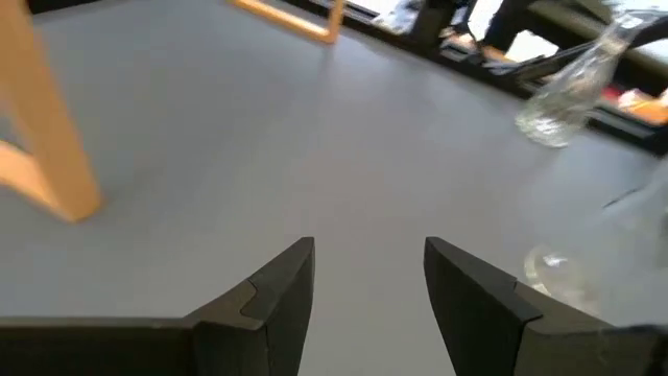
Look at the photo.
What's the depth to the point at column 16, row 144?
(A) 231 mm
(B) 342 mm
A

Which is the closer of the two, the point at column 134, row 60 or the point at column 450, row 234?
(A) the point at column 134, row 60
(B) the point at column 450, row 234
B

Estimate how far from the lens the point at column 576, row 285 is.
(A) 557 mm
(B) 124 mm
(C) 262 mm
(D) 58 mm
C

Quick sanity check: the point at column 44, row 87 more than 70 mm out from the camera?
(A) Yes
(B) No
A

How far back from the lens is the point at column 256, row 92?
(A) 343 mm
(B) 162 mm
A

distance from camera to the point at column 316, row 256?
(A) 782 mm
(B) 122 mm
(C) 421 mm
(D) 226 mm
D

